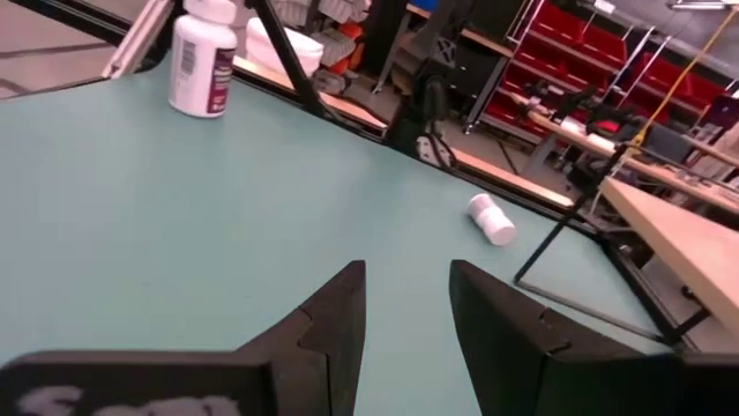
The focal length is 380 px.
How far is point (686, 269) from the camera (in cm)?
22.7
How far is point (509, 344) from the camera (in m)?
0.069
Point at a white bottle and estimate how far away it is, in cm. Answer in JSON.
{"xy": [203, 39], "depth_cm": 39.8}
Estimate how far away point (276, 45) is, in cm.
51.2
